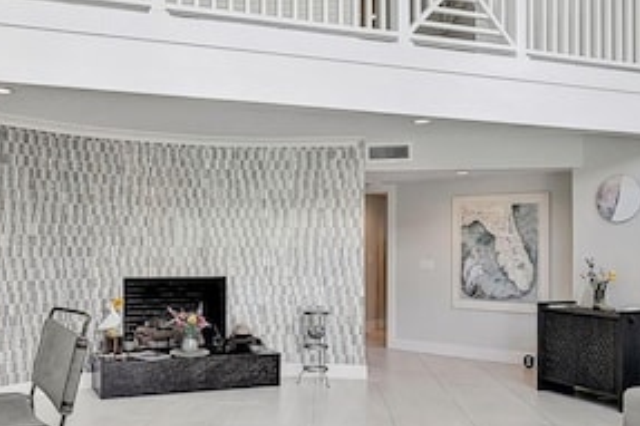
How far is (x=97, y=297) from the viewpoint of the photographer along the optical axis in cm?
615

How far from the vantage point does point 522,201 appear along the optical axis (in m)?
8.35

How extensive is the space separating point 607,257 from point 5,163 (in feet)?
17.9

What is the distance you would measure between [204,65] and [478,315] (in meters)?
5.64

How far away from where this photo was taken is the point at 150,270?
6541 mm

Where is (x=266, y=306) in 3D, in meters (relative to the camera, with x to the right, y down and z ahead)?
(-0.57, 0.96, 7.03)

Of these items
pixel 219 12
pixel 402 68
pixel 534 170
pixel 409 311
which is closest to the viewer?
pixel 219 12

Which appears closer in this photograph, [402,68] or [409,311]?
[402,68]

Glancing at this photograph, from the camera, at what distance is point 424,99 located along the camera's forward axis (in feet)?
15.4

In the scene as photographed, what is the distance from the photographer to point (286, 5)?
20.5 feet

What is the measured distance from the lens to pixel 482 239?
8.58 metres

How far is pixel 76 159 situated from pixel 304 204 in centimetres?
237

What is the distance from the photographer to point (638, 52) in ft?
19.9

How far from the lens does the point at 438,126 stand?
7.25 meters

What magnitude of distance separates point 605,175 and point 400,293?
309 cm

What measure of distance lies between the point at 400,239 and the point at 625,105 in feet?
12.9

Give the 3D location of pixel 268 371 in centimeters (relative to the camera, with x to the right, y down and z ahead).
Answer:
(-50, 149, 640)

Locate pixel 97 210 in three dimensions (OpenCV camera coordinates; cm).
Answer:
(-210, -2, 619)

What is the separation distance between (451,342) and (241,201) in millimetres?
3350

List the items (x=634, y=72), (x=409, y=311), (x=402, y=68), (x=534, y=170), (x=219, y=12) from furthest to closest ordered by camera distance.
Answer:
(x=409, y=311) > (x=534, y=170) > (x=634, y=72) > (x=402, y=68) > (x=219, y=12)

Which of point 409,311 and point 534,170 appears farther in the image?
point 409,311

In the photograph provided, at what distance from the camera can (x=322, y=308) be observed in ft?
23.3

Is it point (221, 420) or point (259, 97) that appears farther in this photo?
point (221, 420)
